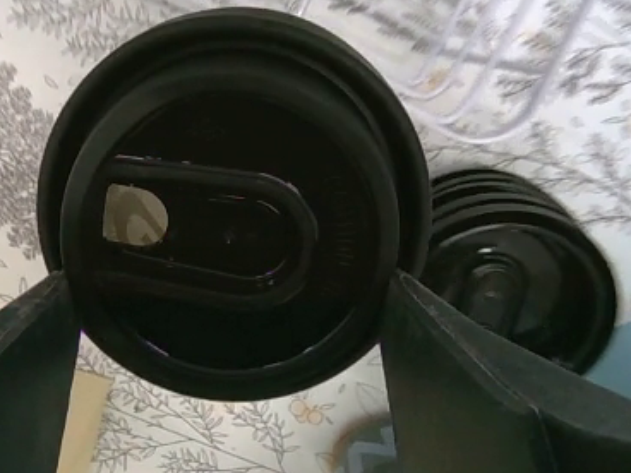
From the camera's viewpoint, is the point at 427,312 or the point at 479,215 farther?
the point at 479,215

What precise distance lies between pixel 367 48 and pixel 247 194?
0.21 m

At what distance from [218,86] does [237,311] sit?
0.154 ft

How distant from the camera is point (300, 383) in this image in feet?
0.49

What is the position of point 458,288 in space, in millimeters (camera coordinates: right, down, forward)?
(58, 21, 286)

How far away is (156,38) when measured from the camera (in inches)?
5.15

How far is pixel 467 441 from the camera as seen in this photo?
0.09 m

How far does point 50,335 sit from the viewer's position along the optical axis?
4.51 inches

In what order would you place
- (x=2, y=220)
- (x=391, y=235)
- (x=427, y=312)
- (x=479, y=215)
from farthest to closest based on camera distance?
(x=2, y=220) > (x=479, y=215) > (x=391, y=235) > (x=427, y=312)

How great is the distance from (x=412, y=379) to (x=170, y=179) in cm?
5.9

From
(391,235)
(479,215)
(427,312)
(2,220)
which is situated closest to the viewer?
(427,312)

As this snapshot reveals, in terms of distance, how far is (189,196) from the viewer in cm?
13.6

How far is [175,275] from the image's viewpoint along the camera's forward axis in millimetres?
138

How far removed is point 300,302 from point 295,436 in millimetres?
240

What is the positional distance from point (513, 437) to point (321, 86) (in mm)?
80

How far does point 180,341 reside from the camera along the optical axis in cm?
14.5

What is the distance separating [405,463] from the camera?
0.415 ft

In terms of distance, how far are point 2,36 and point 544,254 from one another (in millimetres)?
263

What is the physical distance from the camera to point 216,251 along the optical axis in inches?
5.51

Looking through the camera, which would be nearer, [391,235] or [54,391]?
[54,391]

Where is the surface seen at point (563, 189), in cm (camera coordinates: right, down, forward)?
(12.0, -2.3, 34.2)

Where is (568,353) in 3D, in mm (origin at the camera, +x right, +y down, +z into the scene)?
(101, 47, 285)
